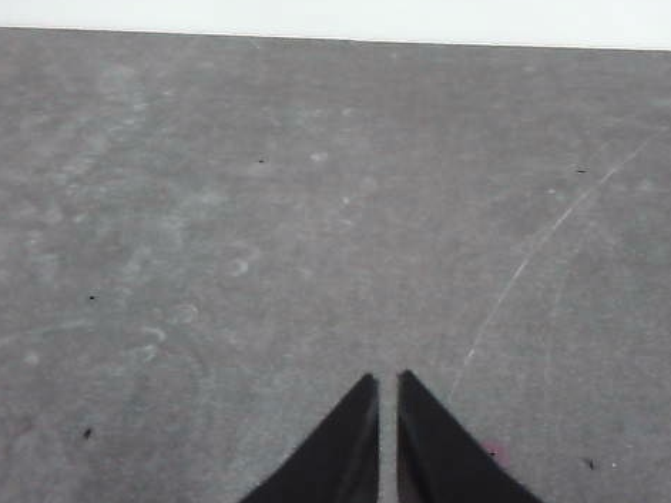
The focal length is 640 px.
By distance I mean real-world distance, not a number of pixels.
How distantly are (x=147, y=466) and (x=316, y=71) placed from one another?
17.55 inches

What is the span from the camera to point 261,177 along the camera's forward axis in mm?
439

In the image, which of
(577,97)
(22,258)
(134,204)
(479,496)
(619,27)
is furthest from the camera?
(619,27)

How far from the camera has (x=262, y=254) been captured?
1.197ft

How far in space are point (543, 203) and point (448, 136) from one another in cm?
11.3

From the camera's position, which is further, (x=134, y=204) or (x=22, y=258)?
(x=134, y=204)

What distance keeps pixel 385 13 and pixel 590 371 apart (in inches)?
19.55

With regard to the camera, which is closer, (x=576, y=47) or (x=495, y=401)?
(x=495, y=401)

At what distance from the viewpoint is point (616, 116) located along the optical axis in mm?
527

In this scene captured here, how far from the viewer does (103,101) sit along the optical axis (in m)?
0.543

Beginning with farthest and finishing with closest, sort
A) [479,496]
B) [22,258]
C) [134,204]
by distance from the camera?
[134,204]
[22,258]
[479,496]

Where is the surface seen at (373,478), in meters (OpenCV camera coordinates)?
(0.007, 0.038, 0.108)

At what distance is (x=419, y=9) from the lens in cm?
66.7

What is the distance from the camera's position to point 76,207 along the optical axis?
40.6cm

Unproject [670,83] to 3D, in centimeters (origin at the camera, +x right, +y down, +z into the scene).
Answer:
(31.8, -16.0, 59.0)

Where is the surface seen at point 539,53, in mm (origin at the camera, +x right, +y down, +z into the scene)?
(215, -210, 664)

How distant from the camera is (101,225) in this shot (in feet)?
1.275

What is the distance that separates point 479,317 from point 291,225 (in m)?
0.131

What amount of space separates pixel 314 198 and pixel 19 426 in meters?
0.212

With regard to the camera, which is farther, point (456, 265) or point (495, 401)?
point (456, 265)

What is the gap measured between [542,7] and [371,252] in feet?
1.407

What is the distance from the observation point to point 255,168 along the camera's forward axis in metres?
0.448

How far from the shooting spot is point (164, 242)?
1.229 ft
